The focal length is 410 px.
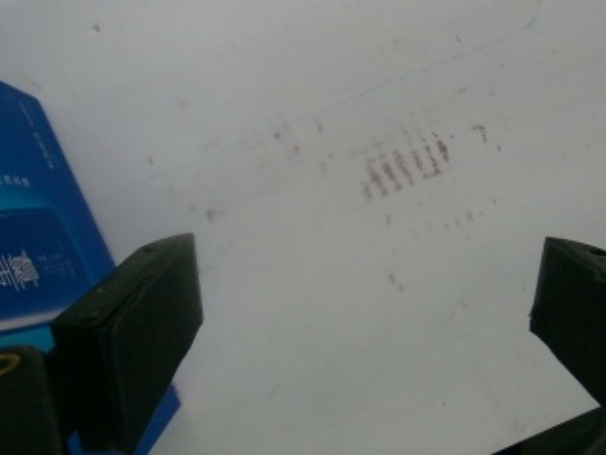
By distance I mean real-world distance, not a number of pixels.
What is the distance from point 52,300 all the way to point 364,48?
0.262 m

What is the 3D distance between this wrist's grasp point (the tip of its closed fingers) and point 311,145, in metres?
0.207

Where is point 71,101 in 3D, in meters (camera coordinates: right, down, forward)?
(-0.167, -0.091, 0.305)

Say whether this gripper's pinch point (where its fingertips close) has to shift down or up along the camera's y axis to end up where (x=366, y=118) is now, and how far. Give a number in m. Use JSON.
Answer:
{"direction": "up", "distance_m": 0.089}

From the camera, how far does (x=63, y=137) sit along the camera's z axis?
1.003 ft

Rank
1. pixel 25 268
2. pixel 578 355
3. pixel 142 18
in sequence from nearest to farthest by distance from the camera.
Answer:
pixel 578 355, pixel 25 268, pixel 142 18

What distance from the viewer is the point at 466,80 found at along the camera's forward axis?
0.307 m

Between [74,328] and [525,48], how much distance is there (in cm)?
35.4

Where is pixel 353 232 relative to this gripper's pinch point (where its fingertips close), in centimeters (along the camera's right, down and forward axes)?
(2.3, -0.4, 19.7)

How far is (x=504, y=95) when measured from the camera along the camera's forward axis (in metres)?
0.308

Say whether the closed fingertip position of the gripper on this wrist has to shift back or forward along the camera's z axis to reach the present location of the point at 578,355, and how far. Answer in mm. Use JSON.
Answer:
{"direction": "back", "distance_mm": 33}

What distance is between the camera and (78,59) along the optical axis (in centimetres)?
30.4

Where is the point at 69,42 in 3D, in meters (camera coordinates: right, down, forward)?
(-0.168, -0.133, 0.303)

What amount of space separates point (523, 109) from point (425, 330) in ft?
0.616

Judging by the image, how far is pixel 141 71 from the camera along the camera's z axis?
30.4cm

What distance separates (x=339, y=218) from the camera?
31.0 centimetres

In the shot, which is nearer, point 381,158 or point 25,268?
point 25,268

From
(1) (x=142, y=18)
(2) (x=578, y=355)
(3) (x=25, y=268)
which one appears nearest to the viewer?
(2) (x=578, y=355)

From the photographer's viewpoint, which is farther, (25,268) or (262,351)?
(262,351)

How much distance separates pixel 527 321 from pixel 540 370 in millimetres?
42

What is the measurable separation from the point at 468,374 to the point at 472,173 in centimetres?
15.7

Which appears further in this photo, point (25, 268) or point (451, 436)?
point (451, 436)

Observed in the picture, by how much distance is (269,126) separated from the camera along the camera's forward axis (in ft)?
1.006

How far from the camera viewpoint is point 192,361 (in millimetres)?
313

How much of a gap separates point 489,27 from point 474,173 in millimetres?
112

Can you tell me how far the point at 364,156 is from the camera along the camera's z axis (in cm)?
30.8

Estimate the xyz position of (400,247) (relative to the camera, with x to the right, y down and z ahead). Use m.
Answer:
(0.075, 0.015, 0.311)
